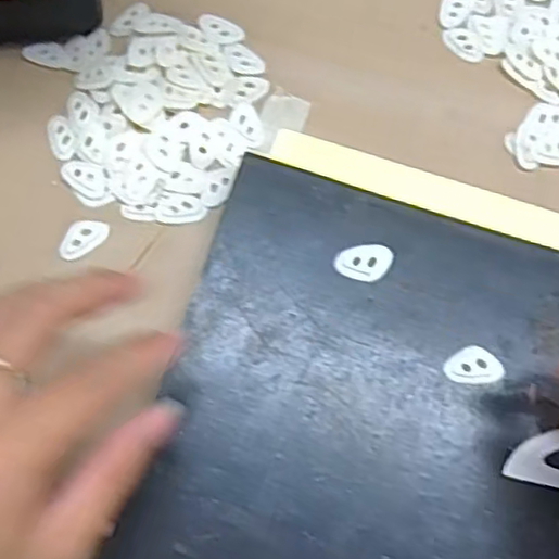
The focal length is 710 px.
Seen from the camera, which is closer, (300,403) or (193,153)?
(300,403)

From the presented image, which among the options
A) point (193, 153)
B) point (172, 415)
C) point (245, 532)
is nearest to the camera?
point (172, 415)

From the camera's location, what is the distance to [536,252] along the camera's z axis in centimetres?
34.0

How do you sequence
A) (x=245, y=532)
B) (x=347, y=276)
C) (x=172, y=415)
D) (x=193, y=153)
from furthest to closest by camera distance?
(x=193, y=153) > (x=347, y=276) > (x=245, y=532) > (x=172, y=415)

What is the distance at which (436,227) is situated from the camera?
0.339m

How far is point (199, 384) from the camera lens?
1.030 ft

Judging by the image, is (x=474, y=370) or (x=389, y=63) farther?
(x=389, y=63)

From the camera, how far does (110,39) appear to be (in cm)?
38.2

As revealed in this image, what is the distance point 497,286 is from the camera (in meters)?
0.333

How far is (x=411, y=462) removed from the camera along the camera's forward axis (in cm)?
31.0

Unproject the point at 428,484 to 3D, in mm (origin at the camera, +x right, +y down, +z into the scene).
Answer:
(63, 87, 307)

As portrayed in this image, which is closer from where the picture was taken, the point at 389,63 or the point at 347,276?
the point at 347,276

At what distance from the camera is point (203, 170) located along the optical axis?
0.365 metres

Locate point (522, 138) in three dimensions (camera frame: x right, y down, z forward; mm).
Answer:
(129, -75, 375)

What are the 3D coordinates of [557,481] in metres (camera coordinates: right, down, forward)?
(0.118, 0.085, 0.308)

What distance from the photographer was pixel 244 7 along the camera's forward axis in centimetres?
39.5

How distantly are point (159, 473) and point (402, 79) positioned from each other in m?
0.242

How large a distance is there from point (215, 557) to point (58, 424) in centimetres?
10.8

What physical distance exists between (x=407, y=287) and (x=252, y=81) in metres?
0.142

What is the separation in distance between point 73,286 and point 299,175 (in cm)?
13.8

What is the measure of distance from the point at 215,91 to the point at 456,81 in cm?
13.3

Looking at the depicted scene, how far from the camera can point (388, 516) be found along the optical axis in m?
0.303

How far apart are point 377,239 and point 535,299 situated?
7.8cm
